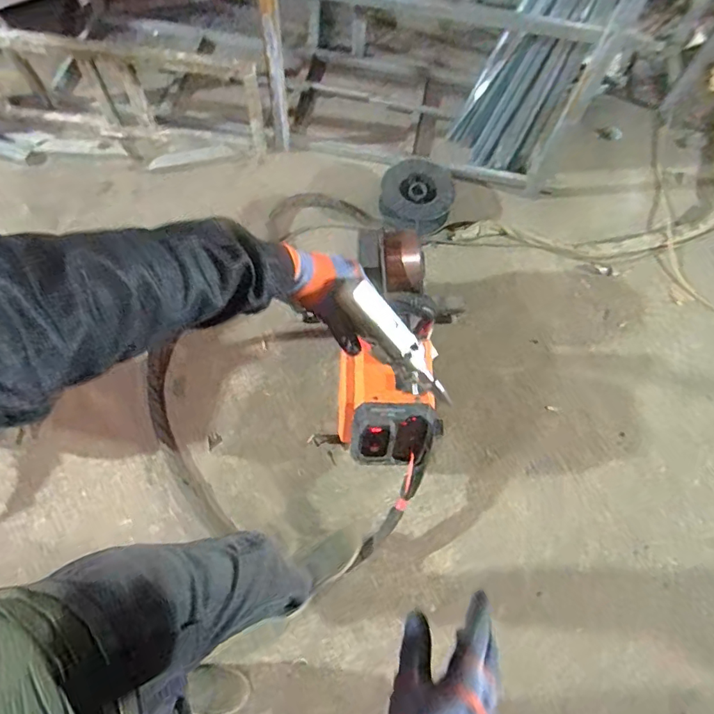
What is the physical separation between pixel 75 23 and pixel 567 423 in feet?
7.471

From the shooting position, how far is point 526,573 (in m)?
1.290

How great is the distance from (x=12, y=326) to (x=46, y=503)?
121.4cm

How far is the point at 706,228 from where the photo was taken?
5.722 ft

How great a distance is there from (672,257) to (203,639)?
5.881 feet

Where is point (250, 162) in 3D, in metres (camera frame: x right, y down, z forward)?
(-0.381, -0.695, 1.763)

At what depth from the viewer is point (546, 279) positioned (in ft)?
5.416

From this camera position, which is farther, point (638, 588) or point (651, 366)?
point (651, 366)

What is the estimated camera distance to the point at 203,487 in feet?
4.321

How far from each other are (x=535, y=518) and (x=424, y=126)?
55.43 inches

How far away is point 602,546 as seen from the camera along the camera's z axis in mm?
1304

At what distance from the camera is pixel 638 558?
1302 mm

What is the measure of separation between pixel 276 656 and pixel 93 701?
31.79 inches

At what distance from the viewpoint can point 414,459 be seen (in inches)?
49.67

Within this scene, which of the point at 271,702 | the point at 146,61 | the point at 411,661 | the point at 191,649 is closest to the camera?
the point at 411,661

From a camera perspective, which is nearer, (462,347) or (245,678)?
(245,678)

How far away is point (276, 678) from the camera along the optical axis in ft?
3.814

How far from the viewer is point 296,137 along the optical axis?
5.894 ft

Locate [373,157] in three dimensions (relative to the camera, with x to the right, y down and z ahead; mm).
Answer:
(62, -724, 1790)

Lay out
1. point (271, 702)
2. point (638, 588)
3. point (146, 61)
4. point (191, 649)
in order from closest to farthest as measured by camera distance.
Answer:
point (191, 649) → point (271, 702) → point (638, 588) → point (146, 61)

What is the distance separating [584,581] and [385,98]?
1726 millimetres

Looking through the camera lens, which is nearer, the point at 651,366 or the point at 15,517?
the point at 15,517

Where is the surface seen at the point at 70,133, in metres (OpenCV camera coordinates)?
(-0.967, -0.756, 1.665)
